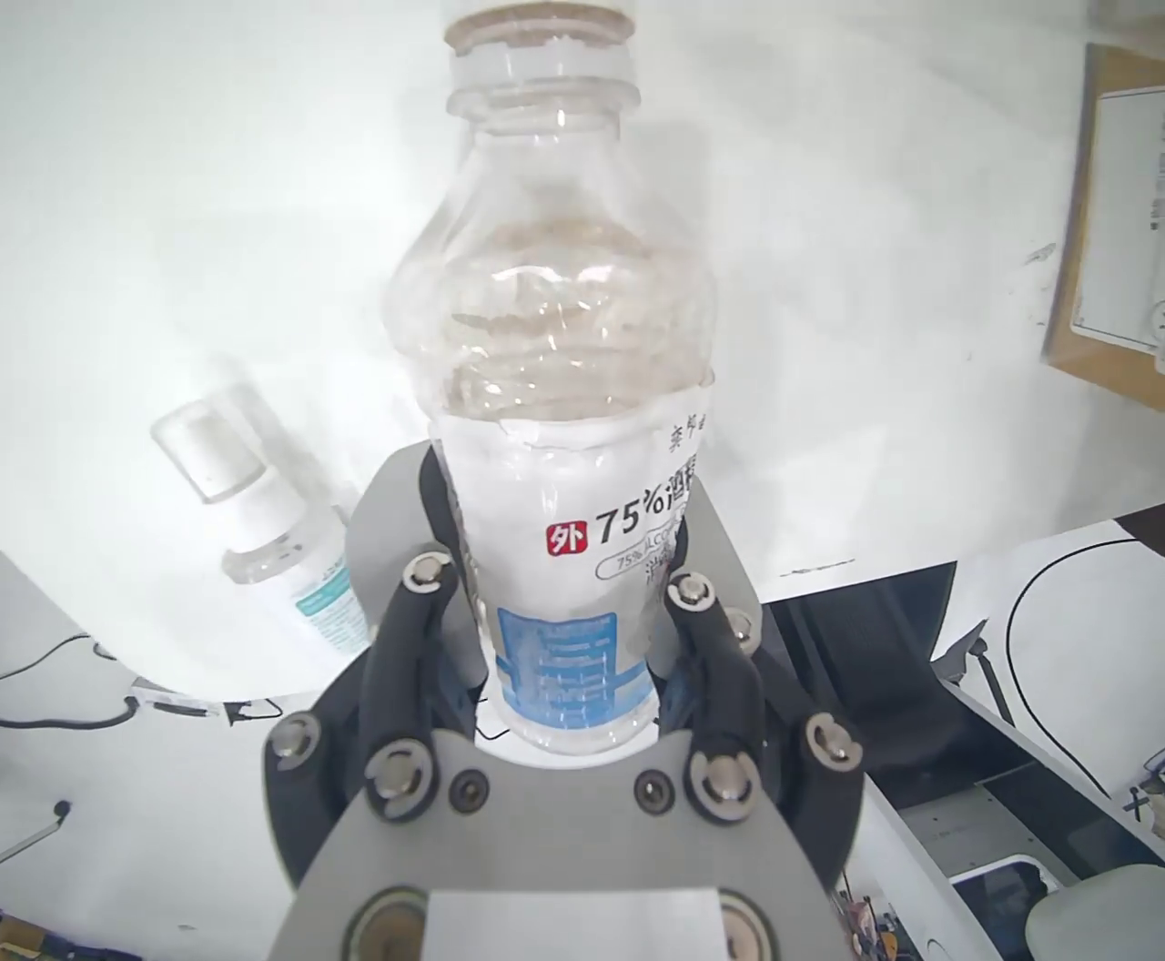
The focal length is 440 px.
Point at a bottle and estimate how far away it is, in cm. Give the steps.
Pixel: (285, 545)
Edges: (224, 572), (300, 494)
Apparent span = √((300 - 224)² + (572 - 494)²) = 109 px
Real span ≈ 3.5 cm
Depth = focal length · real span / apparent span = 440 · 3.5 / 109 = 14.1 cm
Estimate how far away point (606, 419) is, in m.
0.07
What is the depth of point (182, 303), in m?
0.13
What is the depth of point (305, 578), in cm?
14.6
